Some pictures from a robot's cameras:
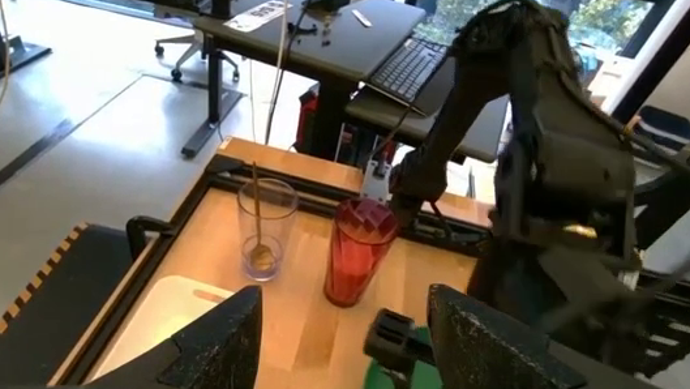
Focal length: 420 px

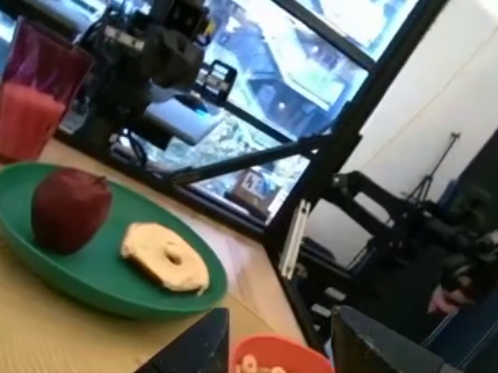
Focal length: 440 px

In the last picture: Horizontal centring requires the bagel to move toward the right.
